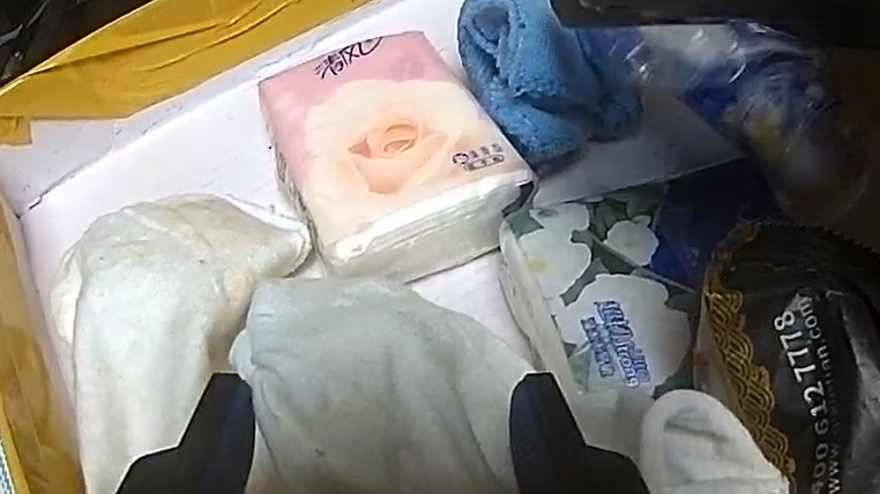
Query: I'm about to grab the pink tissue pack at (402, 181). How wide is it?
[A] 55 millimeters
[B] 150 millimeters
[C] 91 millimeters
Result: A
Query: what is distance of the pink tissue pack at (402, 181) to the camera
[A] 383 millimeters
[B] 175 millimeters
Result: B
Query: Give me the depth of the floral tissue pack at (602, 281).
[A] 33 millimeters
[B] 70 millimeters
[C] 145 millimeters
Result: C
